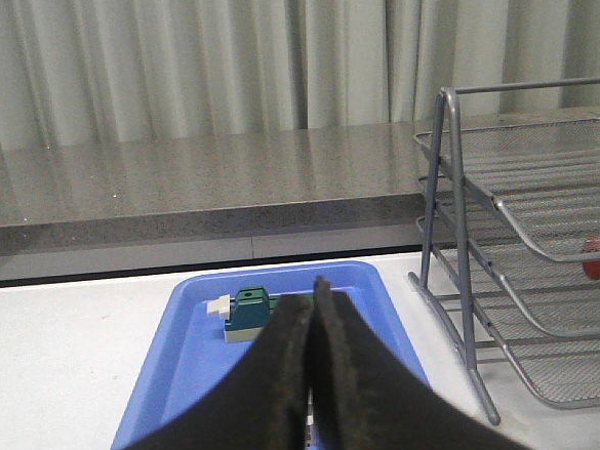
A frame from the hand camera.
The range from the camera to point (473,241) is 0.46 m.
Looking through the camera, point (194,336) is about 0.59 m away.
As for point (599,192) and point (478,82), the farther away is point (478,82).
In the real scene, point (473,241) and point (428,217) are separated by 0.13 m, point to point.
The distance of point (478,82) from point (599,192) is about 0.76 m.
